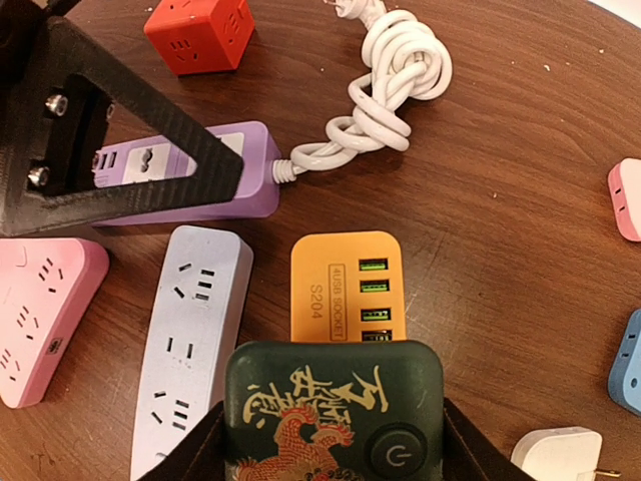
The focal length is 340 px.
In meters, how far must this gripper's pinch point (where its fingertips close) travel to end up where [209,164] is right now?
0.086

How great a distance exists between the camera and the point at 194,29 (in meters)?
0.194

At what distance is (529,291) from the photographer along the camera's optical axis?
169 millimetres

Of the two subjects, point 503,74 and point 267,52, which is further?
point 267,52

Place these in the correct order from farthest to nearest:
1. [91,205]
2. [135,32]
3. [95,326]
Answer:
[135,32] > [95,326] > [91,205]

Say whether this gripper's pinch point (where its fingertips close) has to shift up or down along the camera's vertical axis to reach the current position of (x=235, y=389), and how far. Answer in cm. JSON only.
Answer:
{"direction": "up", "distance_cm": 1.8}

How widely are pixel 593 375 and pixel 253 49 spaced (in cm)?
33.8

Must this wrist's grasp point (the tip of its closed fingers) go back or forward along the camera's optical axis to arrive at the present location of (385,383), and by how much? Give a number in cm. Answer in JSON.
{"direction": "back", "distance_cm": 1.8}

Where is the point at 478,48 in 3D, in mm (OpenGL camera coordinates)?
(121, 150, -221)

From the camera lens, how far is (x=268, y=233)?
0.198 metres

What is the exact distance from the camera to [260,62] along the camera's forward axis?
0.786 ft

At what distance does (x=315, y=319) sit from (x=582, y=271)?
0.164 metres

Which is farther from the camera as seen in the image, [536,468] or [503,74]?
[503,74]

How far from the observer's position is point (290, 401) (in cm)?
7.3

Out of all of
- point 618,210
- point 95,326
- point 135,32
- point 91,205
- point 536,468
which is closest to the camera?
point 91,205

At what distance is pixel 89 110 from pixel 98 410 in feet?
0.654

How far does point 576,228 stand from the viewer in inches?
6.86

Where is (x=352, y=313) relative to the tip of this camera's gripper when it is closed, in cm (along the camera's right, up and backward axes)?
(0.9, 2.3, -4.7)

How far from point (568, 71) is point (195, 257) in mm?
309

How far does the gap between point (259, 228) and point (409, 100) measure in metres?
0.130

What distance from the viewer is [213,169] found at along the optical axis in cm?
10.0

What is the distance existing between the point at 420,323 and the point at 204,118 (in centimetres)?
20.1

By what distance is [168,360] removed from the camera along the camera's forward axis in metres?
0.155

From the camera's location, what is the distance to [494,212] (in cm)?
18.4

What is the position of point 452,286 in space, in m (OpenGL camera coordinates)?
(0.069, -0.026, -0.176)

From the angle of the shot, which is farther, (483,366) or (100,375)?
(100,375)

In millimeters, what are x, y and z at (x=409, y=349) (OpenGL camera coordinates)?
(20, -27, -78)
